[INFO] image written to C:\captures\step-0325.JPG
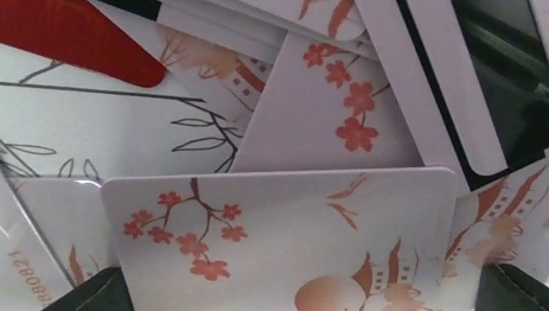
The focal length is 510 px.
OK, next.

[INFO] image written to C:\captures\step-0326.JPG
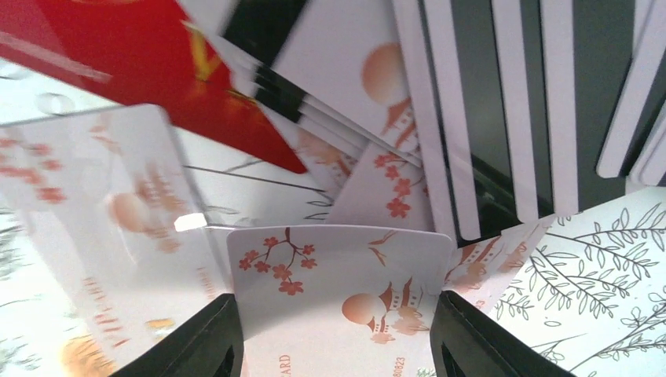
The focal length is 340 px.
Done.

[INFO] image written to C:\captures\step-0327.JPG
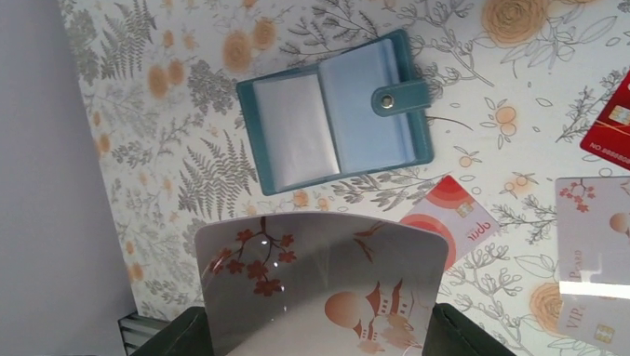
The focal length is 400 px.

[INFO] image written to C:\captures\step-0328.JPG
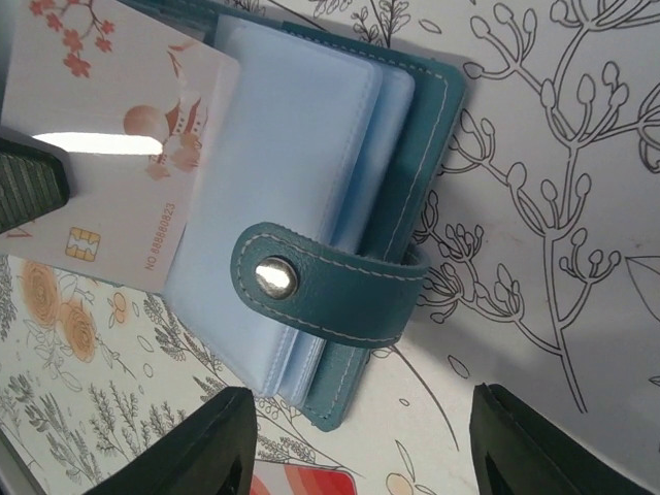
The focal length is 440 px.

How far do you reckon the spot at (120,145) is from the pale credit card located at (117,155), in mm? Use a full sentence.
As the crow flies, the spot at (120,145) to the pale credit card located at (117,155) is 3 millimeters.
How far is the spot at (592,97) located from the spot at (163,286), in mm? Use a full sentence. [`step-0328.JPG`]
From the spot at (592,97) to the spot at (163,286) it is 138 millimeters.
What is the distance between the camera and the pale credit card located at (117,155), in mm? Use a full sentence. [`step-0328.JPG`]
Seen from the camera, the pale credit card located at (117,155) lies at a depth of 134 millimeters.
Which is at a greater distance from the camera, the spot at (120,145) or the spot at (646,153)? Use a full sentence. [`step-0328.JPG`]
Comparing how far the spot at (120,145) and the spot at (646,153) are from the camera, the farther is the spot at (120,145).
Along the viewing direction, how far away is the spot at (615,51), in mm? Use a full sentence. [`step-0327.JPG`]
Looking through the camera, the spot at (615,51) is about 231 millimeters away.
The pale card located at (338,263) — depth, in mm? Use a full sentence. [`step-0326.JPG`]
Relative to the camera, the pale card located at (338,263) sits at a depth of 97 millimeters.
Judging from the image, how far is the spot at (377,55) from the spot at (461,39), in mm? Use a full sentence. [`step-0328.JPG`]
The Euclidean distance from the spot at (377,55) to the spot at (461,39) measures 20 millimeters.
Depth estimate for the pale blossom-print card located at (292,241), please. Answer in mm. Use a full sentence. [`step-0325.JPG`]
The depth of the pale blossom-print card located at (292,241) is 87 millimeters.
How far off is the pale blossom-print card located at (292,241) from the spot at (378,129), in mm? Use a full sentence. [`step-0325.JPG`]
The estimated distance from the pale blossom-print card located at (292,241) to the spot at (378,129) is 24 millimeters.
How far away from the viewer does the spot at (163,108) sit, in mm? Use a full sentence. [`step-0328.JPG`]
The camera is separated from the spot at (163,108) by 129 millimeters.
